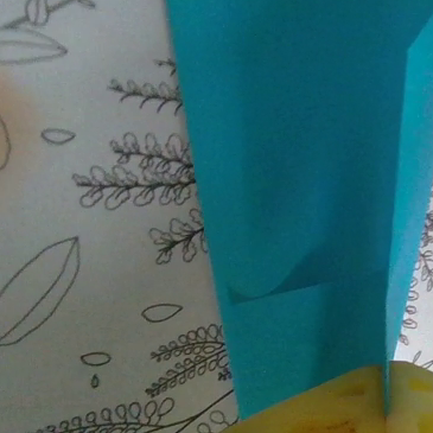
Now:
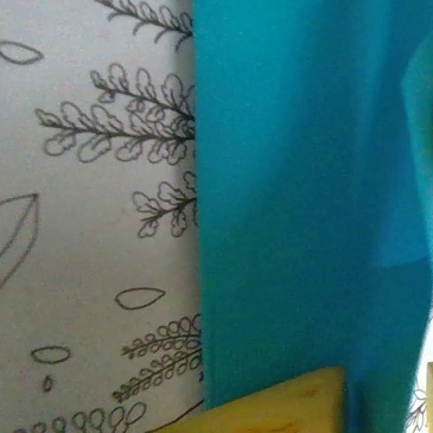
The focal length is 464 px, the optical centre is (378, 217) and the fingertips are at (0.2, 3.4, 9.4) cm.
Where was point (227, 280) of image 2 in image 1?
[240, 296]
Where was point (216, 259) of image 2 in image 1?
[227, 278]
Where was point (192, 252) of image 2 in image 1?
[203, 273]
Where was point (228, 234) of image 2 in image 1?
[234, 257]
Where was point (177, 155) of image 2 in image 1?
[183, 197]
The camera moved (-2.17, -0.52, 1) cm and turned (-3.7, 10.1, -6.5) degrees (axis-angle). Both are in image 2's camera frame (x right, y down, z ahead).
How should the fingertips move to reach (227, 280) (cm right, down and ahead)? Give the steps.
In image 1: (240, 296)
Lens distortion: small
Corrected for the turn = (240, 296) rotated by (3.7, -10.1, 6.5) degrees = (140, 248)
Disparity in x = 140 − 227 = -87 px
Pixels from centre = 140 − 378 = -238 px
Depth = (focal length × move right − pixels from centre × move ahead) / disparity = (464 × (-2.17) − (-238) × 1) / (-87) = (-1006.88 − (-238)) / (-87) = -768.88 / (-87) = 8.8 cm
Right of the camera = (x − centre x) × depth / focal length = (227 − 378) × 8.8 / 464 = -2.9 cm
Down from the camera = (y − centre y) × depth / focal length = (280 − 217) × 8.8 / 464 = 1.2 cm
From the fingertips = (right, down, depth) − fingertips = (-2.9, 1.2, 8.8) − (0.2, 3.4, 9.4) = (-3.1, -2.2, -0.6) cm
Is that point where the fingertips would close? no
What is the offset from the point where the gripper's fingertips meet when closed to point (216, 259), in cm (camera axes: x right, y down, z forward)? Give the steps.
In image 1: (227, 278)
Lens distortion: small
Corrected for the turn = (227, 278) rotated by (3.7, -10.1, 6.5) degrees = (126, 228)
Disparity in x = 126 − 216 = -90 px
Pixels from centre = 126 − 378 = -252 px
Depth = (focal length × move right − pixels from centre × move ahead) / disparity = (464 × (-2.17) − (-252) × 1) / (-90) = (-1006.88 − (-252)) / (-90) = -754.88 / (-90) = 8.4 cm
Right of the camera = (x − centre x) × depth / focal length = (216 − 378) × 8.4 / 464 = -2.9 cm
Down from the camera = (y − centre y) × depth / focal length = (259 − 217) × 8.4 / 464 = 0.8 cm
From the fingertips = (right, down, depth) − fingertips = (-2.9, 0.8, 8.4) − (0.2, 3.4, 9.4) = (-3.1, -2.6, -1.0) cm
Is that point where the fingertips would close? no
